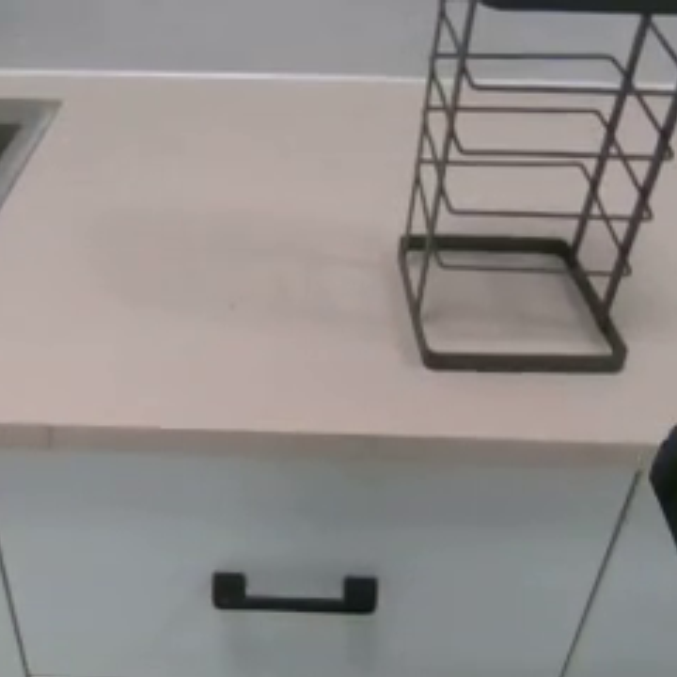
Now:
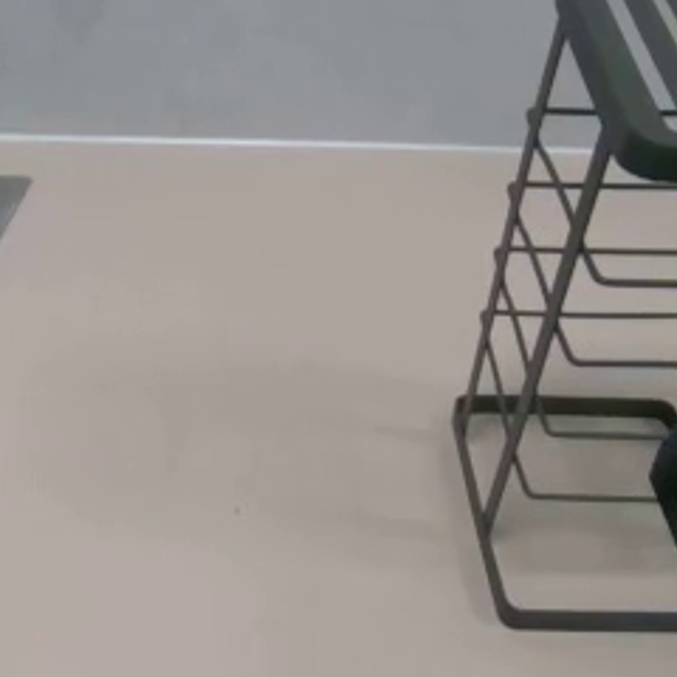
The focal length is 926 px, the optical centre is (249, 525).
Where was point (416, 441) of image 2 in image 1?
[363, 267]
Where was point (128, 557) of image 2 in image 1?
[151, 331]
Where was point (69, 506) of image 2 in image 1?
[105, 302]
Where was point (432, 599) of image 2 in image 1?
[377, 354]
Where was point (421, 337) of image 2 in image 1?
[376, 205]
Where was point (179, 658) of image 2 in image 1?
[191, 384]
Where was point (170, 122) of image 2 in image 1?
[173, 63]
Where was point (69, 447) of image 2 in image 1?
[103, 269]
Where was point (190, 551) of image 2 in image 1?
[197, 328]
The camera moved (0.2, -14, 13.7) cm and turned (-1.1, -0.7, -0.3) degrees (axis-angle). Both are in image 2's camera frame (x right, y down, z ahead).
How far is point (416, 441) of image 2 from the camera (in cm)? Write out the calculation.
Match in image 1: (363, 267)
Lens distortion: small
Without the rotation = (363, 267) rotated by (1.1, 0.7, 0.3) degrees = (377, 248)
Parallax in y = 248 - 441 = -193 px
Pixels from centre = 248 - 525 = -277 px
Depth = (focal length * move down - pixels from centre * move ahead) / parallax = (926 * (-14) - (-277) * 13.7) / (-193) = (-12964 - (-3794.9)) / (-193) = -9169.1 / (-193) = 47.5 cm
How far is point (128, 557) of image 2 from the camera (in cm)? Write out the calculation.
Match in image 1: (151, 331)
Lens distortion: small
Without the rotation = (151, 331) rotated by (1.1, 0.7, 0.3) degrees = (163, 312)
Parallax in y = 312 - 557 = -245 px
Pixels from centre = 312 - 525 = -213 px
Depth = (focal length * move down - pixels from centre * move ahead) / parallax = (926 * (-14) - (-213) * 13.7) / (-245) = (-12964 - (-2918.1)) / (-245) = -10045.9 / (-245) = 41.0 cm
